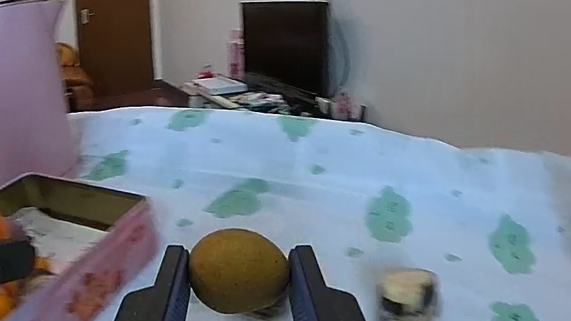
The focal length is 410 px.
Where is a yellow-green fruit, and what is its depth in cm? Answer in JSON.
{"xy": [239, 271], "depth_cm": 10.8}
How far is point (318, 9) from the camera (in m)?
1.724
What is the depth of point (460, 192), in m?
0.340
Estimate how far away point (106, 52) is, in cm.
421.9
